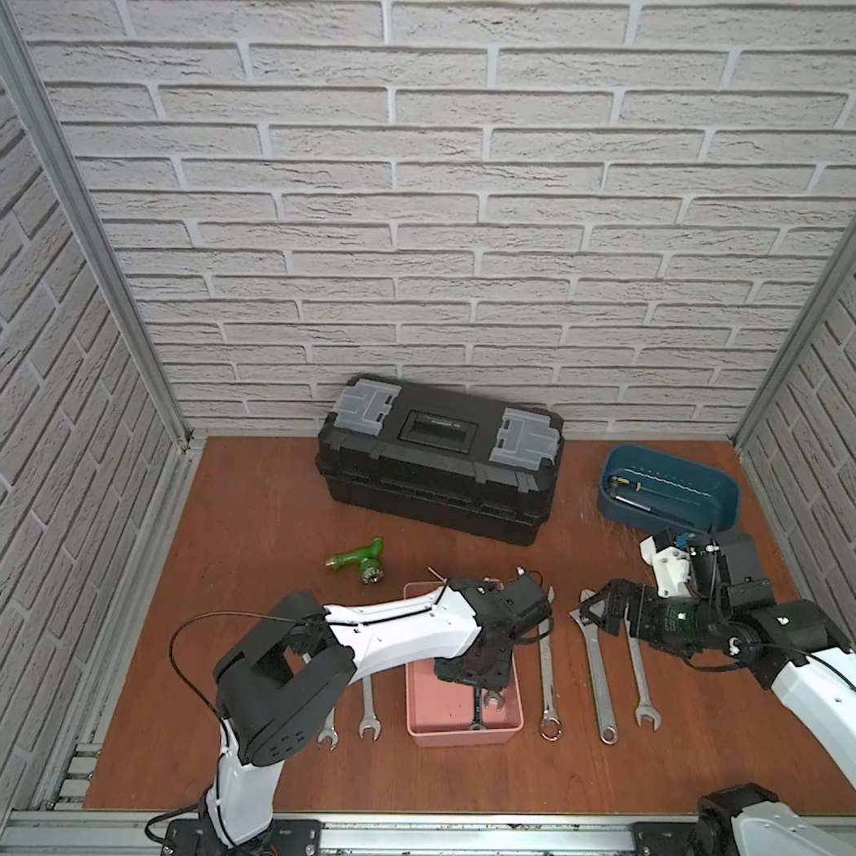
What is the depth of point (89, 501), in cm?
94.3
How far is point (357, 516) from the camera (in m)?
1.10
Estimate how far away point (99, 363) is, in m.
0.97
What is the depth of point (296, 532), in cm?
107.8
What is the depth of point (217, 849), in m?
0.63
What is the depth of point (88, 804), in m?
0.80
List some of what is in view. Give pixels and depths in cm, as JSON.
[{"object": "black plastic toolbox", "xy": [390, 449], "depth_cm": 97.2}]
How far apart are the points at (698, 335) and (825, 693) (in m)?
0.77
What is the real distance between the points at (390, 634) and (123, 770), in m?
0.55
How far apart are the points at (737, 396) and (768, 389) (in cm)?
6.2
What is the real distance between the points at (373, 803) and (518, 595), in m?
0.36
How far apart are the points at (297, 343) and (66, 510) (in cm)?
47.9
